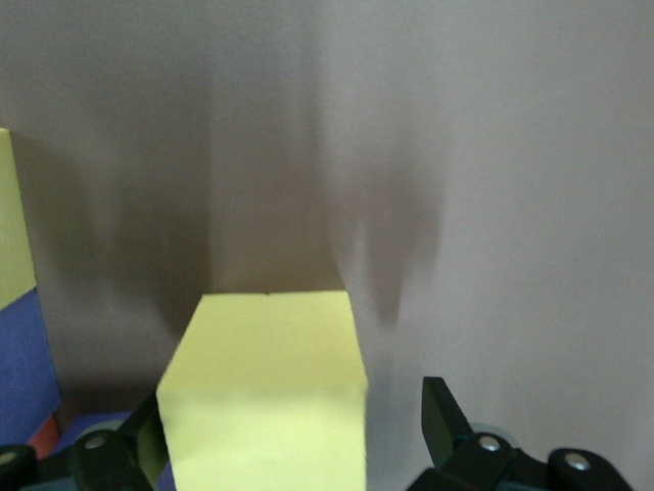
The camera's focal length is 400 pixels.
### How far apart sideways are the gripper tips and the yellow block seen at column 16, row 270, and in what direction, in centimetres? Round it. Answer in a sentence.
In the left-right direction, the yellow block seen at column 16, row 270 is displaced from the claw by 11cm left.

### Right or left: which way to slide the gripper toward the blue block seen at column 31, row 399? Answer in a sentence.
In the photo, the blue block seen at column 31, row 399 is found to the left of the gripper.

